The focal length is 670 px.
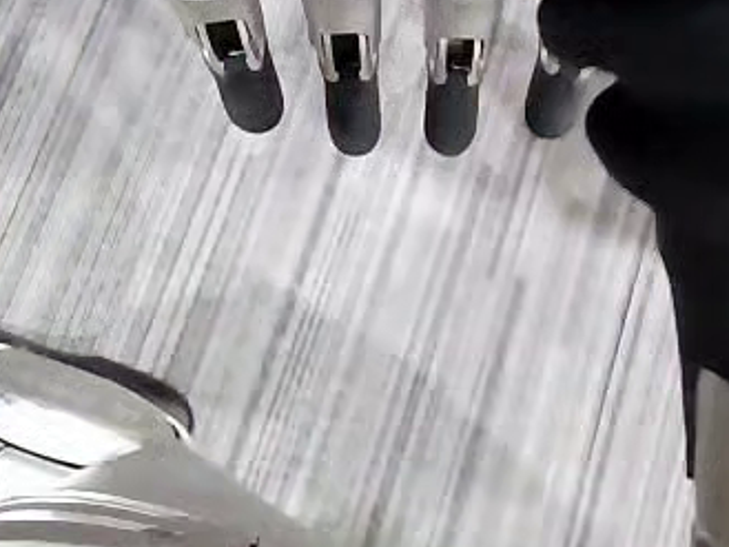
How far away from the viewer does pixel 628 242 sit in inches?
26.30

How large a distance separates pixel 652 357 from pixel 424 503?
0.28m

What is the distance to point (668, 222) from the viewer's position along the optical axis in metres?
0.07

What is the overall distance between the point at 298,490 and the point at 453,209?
0.968ft

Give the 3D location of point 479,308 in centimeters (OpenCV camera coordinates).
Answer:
(11.1, 3.4, 63.5)

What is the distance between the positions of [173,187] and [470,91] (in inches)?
18.18

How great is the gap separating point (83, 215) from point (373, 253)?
0.807 ft

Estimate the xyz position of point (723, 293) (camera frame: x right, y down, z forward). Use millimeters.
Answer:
(38, 2, 68)

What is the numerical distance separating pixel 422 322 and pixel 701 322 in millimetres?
553

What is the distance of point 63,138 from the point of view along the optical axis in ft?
1.92

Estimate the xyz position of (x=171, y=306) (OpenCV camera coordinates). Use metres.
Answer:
(-0.163, 0.029, 0.588)

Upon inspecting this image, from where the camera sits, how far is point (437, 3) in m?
0.15

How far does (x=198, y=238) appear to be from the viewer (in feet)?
1.96

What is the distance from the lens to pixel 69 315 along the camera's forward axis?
1.889 feet

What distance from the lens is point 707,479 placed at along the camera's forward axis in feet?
0.27

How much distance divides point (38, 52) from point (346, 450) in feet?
1.40

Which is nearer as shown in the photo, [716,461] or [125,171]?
[716,461]

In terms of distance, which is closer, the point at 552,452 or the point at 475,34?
the point at 475,34

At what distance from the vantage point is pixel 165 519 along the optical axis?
0.19m

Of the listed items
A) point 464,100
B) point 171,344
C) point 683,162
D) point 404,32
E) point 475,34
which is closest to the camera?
point 683,162

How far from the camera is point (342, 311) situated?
2.009 feet

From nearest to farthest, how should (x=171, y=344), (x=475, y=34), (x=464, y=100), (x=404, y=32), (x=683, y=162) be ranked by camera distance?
(x=683, y=162) → (x=475, y=34) → (x=464, y=100) → (x=171, y=344) → (x=404, y=32)
